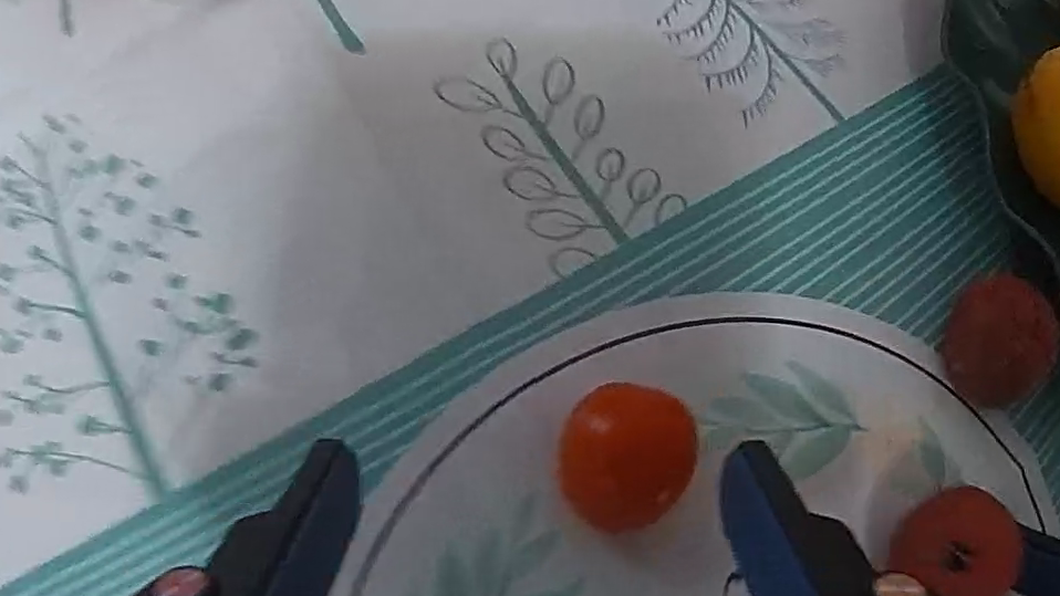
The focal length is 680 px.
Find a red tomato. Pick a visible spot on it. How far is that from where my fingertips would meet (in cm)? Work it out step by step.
Where the fingertips would meet: at (530, 457), depth ≈ 13.1 cm
Red tomato: at (631, 437), depth ≈ 12.9 cm
Ahead = object depth - fingertip depth = 12.9 - 13.1 = -0.2 cm
Right of the fingertips ≈ 2.0 cm
Down from the fingertips ≈ -0.4 cm
Total distance = √(ahead² + right² + down²) = √((-0.2)² + 2.0² + (-0.4)²) = 2.0 cm
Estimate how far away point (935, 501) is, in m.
0.125
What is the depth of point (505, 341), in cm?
15.6
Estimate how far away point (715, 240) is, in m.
0.168
